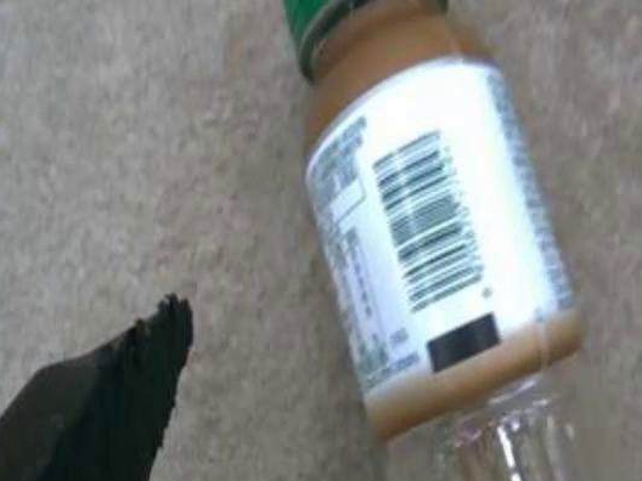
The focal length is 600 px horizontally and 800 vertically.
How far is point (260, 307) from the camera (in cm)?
16.8
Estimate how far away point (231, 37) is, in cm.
17.7
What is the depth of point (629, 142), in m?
0.178
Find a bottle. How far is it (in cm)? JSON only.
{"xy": [461, 322], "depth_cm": 11.7}
